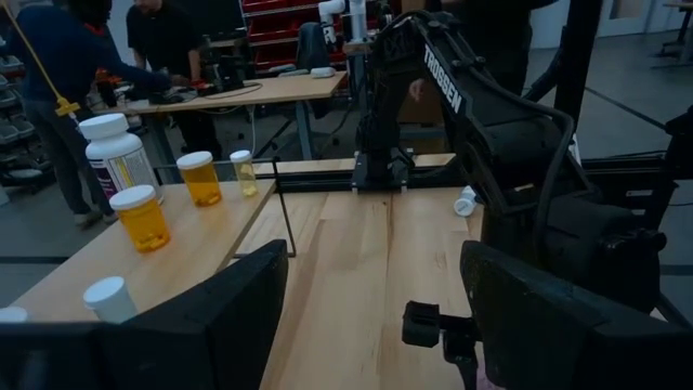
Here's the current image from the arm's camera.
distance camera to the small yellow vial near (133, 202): 37 cm.
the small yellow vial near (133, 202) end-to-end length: 7 cm.
